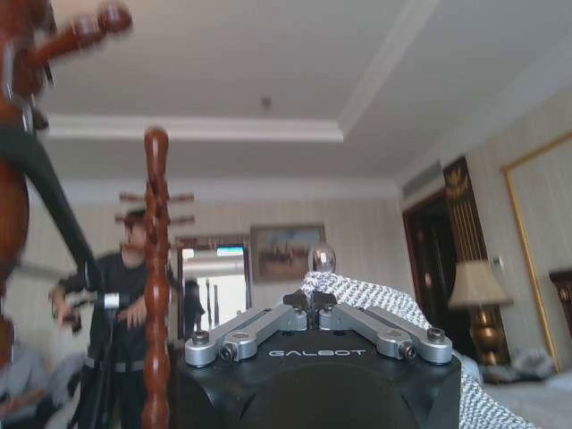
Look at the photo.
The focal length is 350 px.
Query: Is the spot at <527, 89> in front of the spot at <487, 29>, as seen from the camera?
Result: No.
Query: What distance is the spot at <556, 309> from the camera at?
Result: About 7 ft.
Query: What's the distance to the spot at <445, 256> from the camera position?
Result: About 13 ft.
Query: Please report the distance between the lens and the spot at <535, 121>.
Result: About 8 ft.
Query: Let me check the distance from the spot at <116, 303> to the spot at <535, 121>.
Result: About 9 ft.
